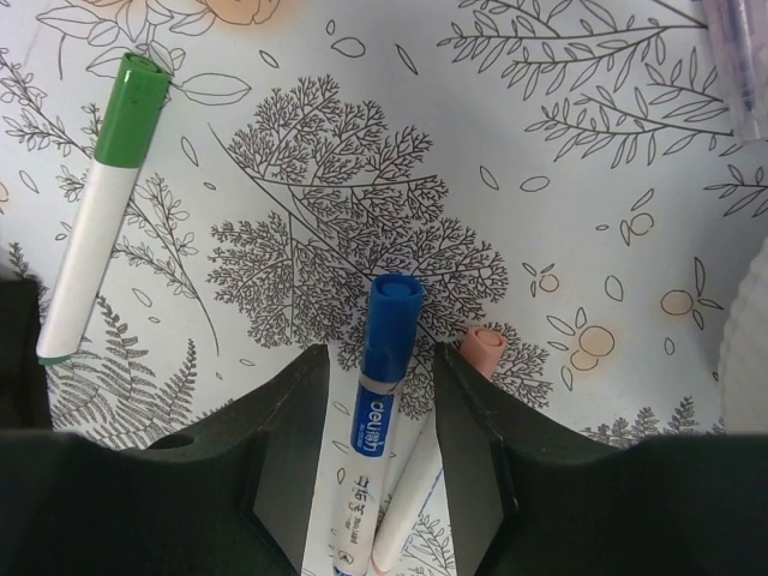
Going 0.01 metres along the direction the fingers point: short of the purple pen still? yes
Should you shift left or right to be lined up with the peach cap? The peach cap lies to the gripper's right.
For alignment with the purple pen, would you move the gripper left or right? Relative to the gripper, the purple pen is on the right.
